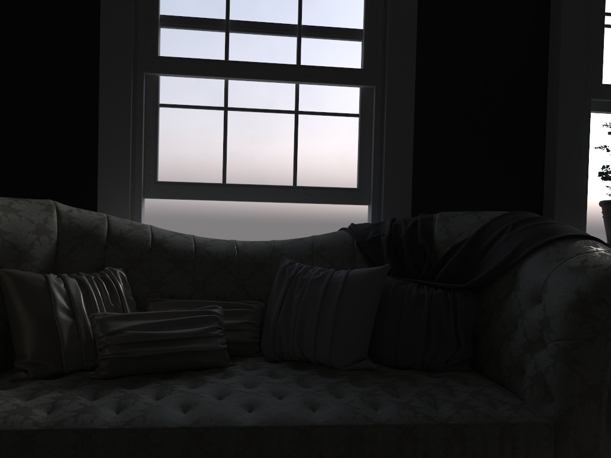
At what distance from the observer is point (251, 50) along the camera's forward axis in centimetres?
314

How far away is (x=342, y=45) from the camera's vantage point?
10.5ft

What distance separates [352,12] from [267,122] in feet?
2.75

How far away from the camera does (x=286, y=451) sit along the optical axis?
1626mm

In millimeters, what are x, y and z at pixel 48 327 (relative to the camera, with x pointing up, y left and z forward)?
(-335, 977, 2012)

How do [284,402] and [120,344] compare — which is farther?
[120,344]

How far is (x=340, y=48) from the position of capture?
10.5 ft

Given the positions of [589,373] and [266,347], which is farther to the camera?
[266,347]

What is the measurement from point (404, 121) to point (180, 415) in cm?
222

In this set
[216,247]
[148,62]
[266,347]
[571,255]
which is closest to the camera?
[571,255]

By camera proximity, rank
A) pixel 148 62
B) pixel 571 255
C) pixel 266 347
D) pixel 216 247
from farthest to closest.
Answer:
pixel 148 62 → pixel 216 247 → pixel 266 347 → pixel 571 255

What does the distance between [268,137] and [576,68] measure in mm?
1984

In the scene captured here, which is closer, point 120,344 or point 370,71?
point 120,344

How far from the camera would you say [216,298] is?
253cm

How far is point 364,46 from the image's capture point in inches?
126

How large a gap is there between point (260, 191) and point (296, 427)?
180 cm

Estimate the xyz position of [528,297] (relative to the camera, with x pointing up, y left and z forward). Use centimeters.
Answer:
(-22, -85, 202)

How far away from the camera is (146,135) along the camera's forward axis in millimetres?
3105

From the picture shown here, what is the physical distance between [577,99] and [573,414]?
7.61ft

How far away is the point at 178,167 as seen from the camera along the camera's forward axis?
124 inches

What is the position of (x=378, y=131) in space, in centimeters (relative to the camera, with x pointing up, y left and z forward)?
(66, -44, 322)

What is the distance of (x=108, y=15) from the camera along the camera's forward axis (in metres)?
2.98

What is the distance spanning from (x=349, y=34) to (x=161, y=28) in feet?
3.65
